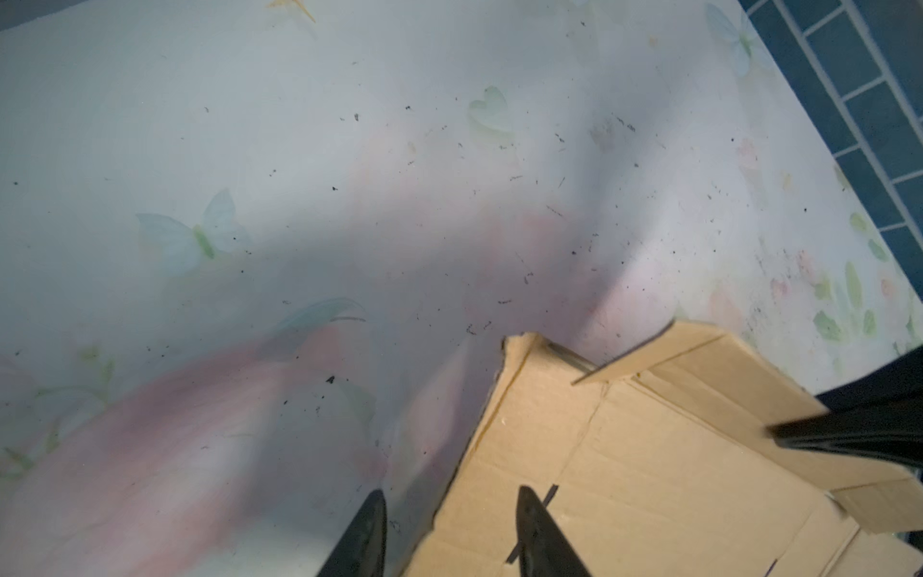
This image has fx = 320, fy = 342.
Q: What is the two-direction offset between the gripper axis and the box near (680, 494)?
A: Right by 0.148m; down by 0.097m
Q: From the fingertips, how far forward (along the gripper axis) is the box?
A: Approximately 0.072m
